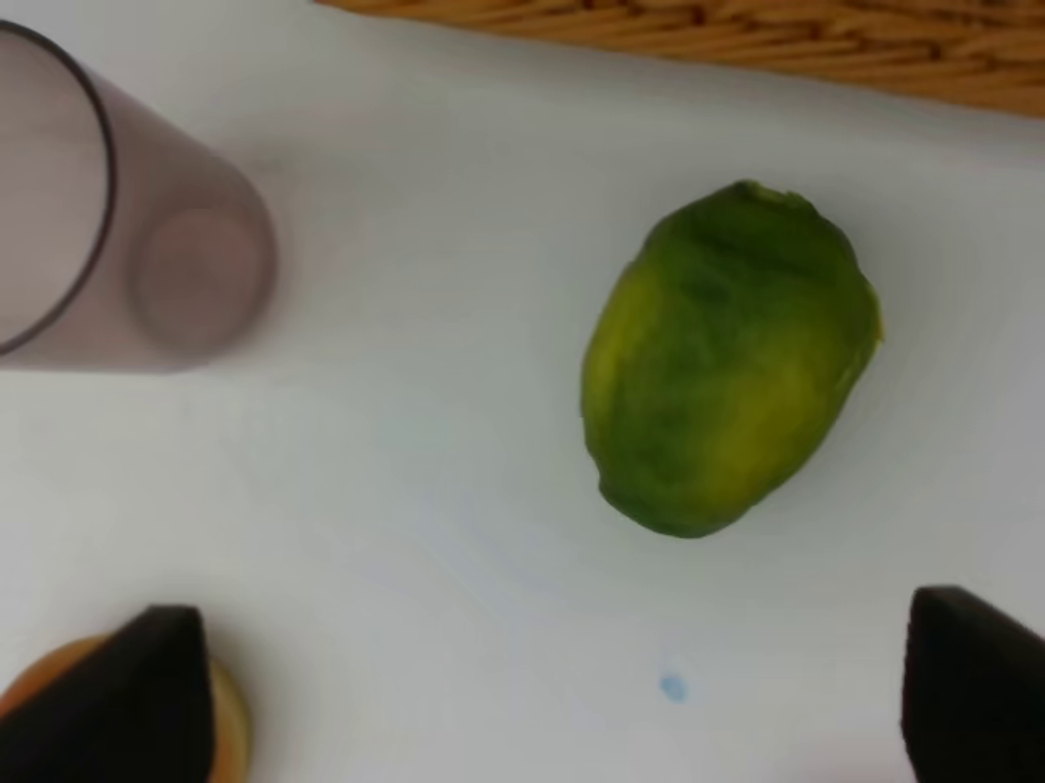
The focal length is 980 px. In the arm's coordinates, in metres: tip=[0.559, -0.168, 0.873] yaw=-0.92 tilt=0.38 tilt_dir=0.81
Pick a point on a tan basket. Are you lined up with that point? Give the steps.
Tan basket: at (973, 53)
Where the gripper would land: (567, 516)
Error right in the picture ≈ 0.091 m
Error up in the picture ≈ 0.107 m
Picture right, in the arm's axes = (cos(yaw), sin(yaw)) = (cos(-0.92), sin(-0.92)) = (0.606, -0.796)
Picture up, in the arm's axes = (-sin(yaw), cos(yaw)) = (0.796, 0.606)
Move = error right · picture right + error up · picture up = 0.091 · (0.606, -0.796) + 0.107 · (0.796, 0.606) = (0.140, -0.008) m
New position = tip + move = (0.559, -0.168) + (0.140, -0.008) = (0.699, -0.176) m
Length of the move = √(0.140² + (-0.008)²) = 0.140 m
Lined up (within 0.02 m)? 0.140 ≥ 0.02, so no
